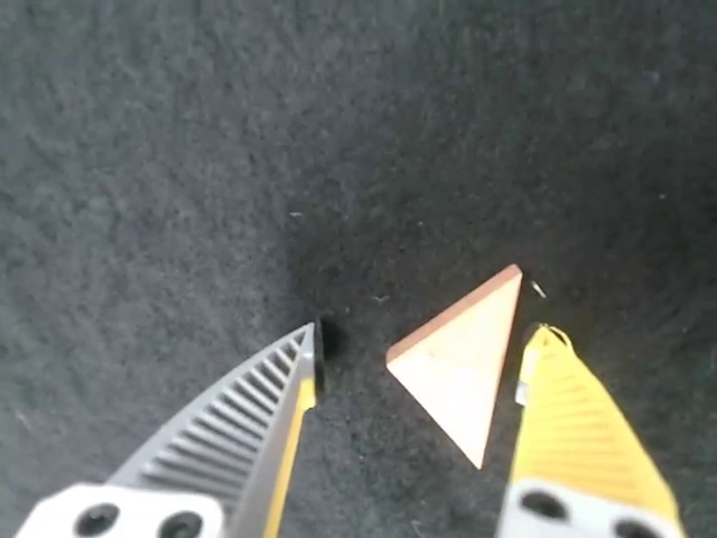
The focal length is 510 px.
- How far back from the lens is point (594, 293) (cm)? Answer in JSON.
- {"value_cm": 11}
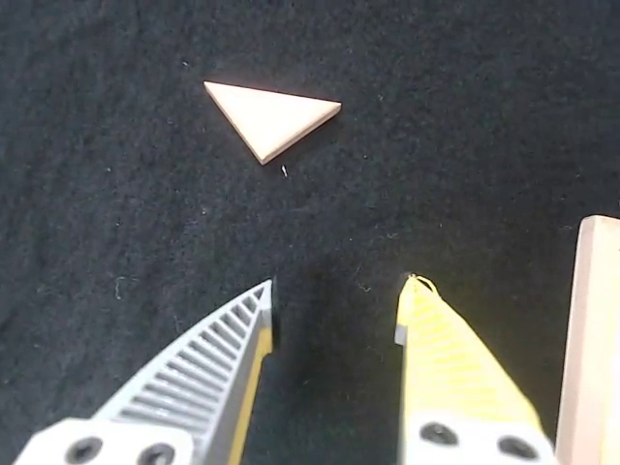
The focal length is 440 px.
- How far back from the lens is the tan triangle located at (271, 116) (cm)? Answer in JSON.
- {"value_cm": 16}
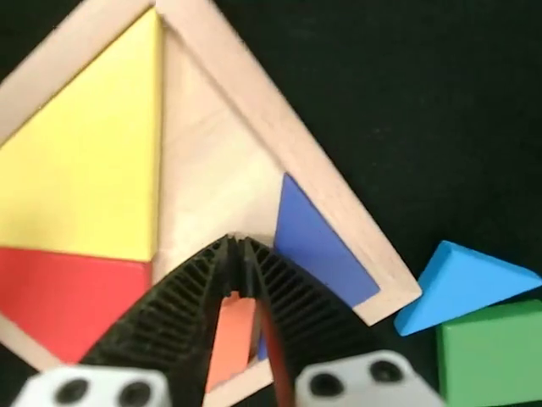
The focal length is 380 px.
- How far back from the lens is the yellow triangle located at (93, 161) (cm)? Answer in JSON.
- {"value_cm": 11}
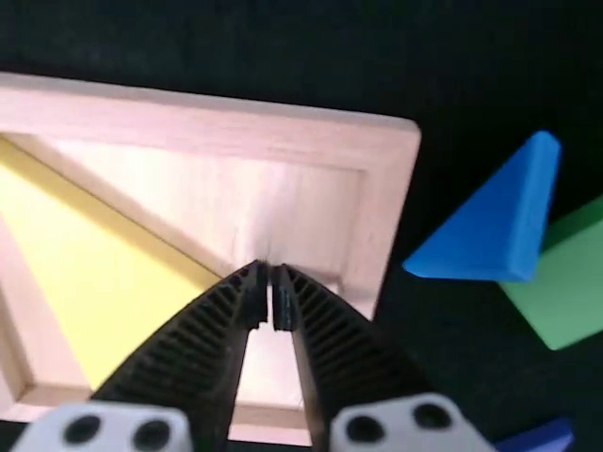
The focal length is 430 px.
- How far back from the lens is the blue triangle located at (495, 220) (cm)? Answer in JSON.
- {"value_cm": 10}
